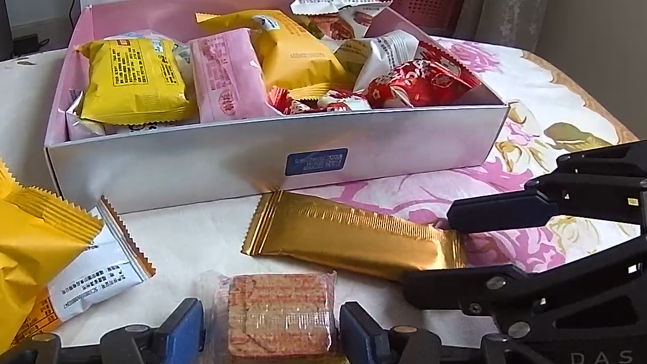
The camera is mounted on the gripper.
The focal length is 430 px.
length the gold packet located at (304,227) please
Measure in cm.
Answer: About 10.7 cm.
